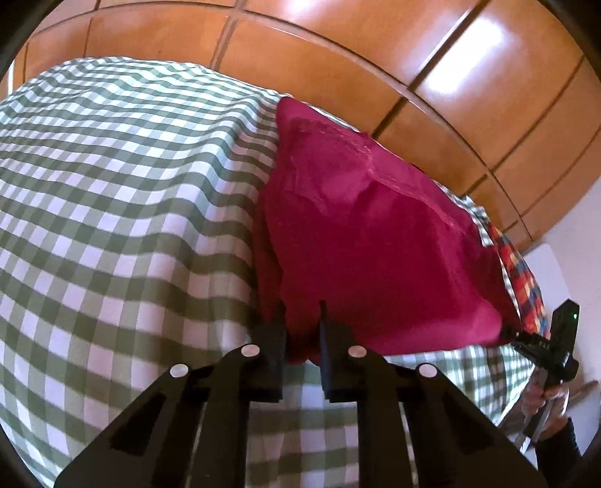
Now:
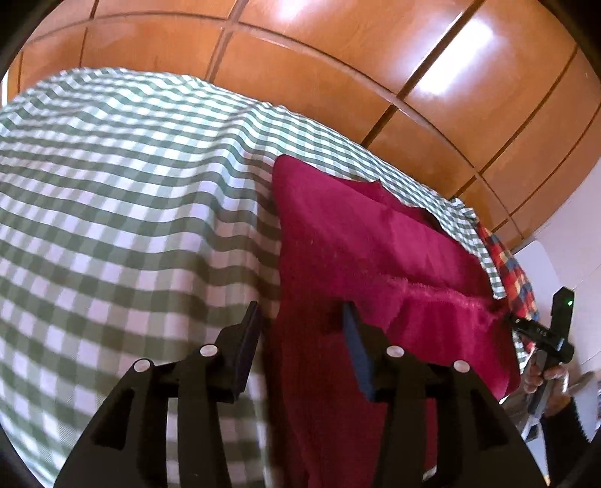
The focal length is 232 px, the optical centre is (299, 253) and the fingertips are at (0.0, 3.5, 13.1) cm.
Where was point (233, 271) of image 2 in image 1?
[219, 259]
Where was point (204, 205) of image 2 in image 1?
[194, 186]
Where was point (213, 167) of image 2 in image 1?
[208, 148]
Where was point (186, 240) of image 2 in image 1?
[170, 221]
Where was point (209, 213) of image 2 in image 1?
[199, 194]
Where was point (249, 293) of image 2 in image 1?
[235, 283]
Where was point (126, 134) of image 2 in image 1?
[123, 118]
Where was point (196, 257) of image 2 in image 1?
[179, 241]
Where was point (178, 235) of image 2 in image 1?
[162, 217]
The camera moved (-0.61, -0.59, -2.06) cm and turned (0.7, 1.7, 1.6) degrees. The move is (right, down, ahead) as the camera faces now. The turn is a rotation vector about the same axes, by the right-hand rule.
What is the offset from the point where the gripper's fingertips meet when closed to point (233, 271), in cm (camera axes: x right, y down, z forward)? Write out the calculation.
Match in image 1: (219, 259)
Lens distortion: small
With the camera's turn undone = (219, 259) rotated by (-0.7, -1.7, -1.6) degrees = (211, 264)
Disparity in x = 211 - 233 = -22 px
Pixels from centre = 211 - 299 = -88 px
Depth = (focal length × move right - pixels from centre × move ahead) / disparity = (232 × (-0.61) - (-88) × (-2.06)) / (-22) = (-141.52 - 181.28) / (-22) = -322.8 / (-22) = 14.7 cm
Right of the camera ≈ -4.4 cm
Down from the camera ≈ 1.2 cm
Offset = (right, down, depth) - fingertips = (-4.4, 1.2, 14.7) - (0.0, 3.5, 13.1) = (-4.4, -2.3, 1.6) cm
Would the fingertips close on that exact spot? no
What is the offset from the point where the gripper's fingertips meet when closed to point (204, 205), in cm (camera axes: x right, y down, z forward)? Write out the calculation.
Match in image 1: (194, 186)
Lens distortion: too large to triangulate
Depth by eye ≈ 16.1 cm
Right of the camera ≈ -7.2 cm
Down from the camera ≈ -3.5 cm
Offset = (right, down, depth) - fingertips = (-7.2, -3.5, 16.1) - (0.0, 3.5, 13.1) = (-7.2, -7.0, 3.0) cm
Would the fingertips close on that exact spot? no
